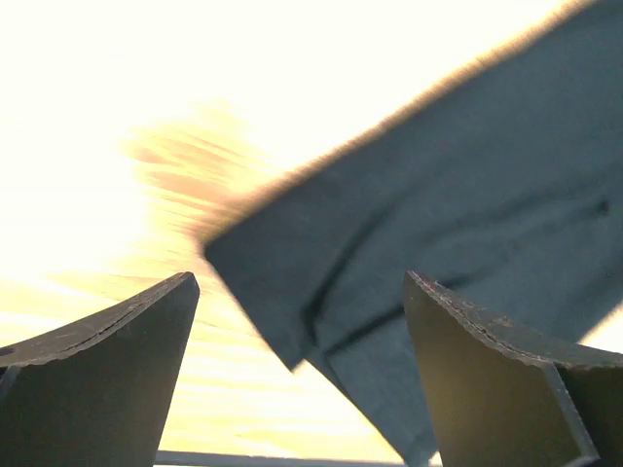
Measure how much further back the surface at column 588, row 270 is relative to the surface at column 512, row 377. (Unit: m) Return JSON.
=> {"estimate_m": 0.24}
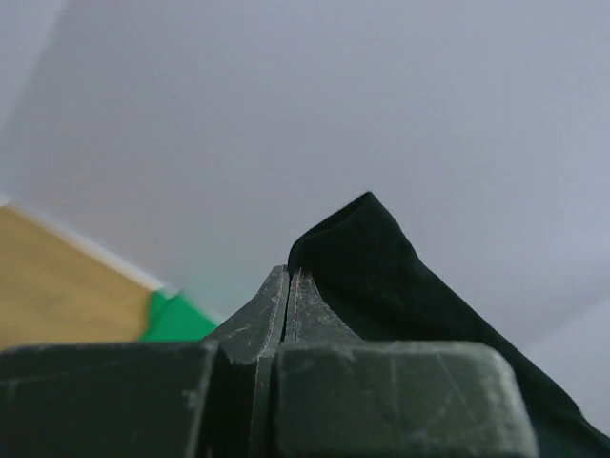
Measure how much further back the surface at column 195, row 299 is relative to the surface at column 307, row 59. (Unit: m) Return JSON.
=> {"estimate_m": 0.25}
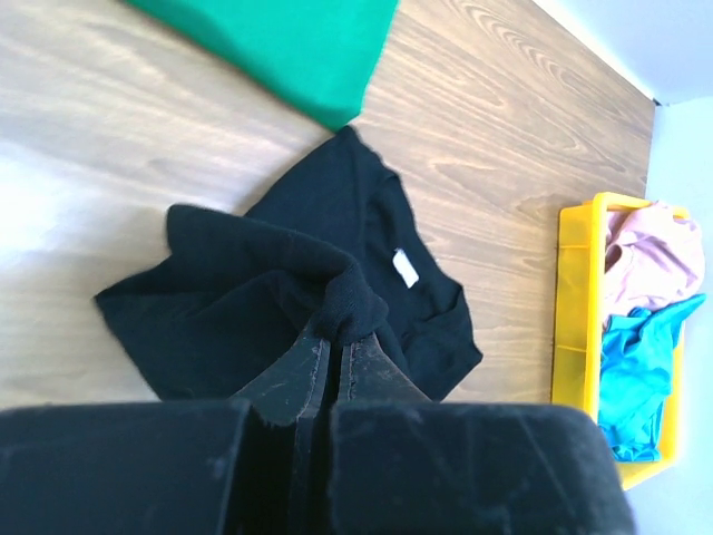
Measure how much further back the surface at column 349, row 167 is relative to the surface at column 89, row 327. (Unit: m) Return JSON.
=> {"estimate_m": 0.08}
